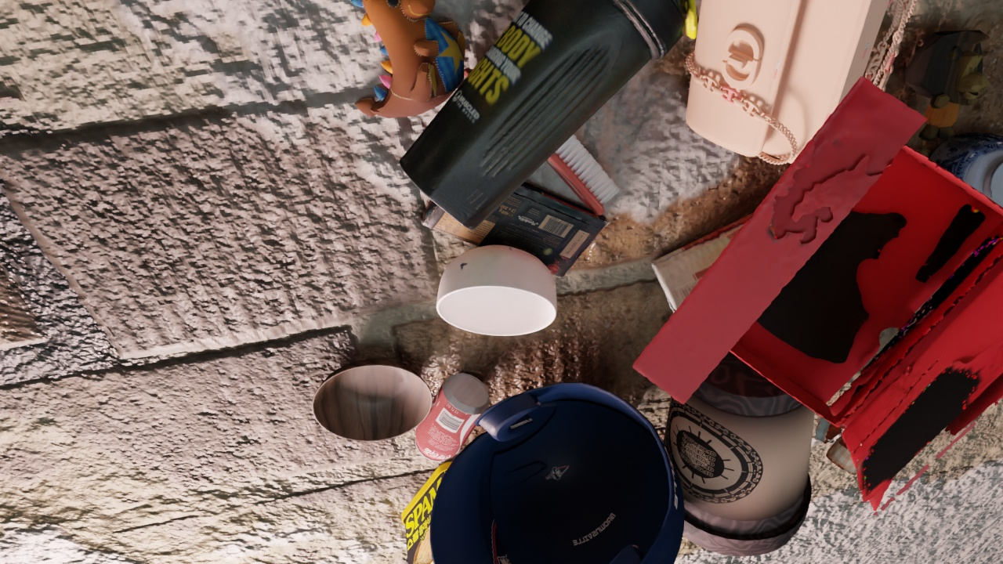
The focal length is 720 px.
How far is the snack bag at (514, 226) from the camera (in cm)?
62.4
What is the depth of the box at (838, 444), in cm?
82.1
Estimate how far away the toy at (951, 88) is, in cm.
57.6
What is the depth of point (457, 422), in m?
0.738
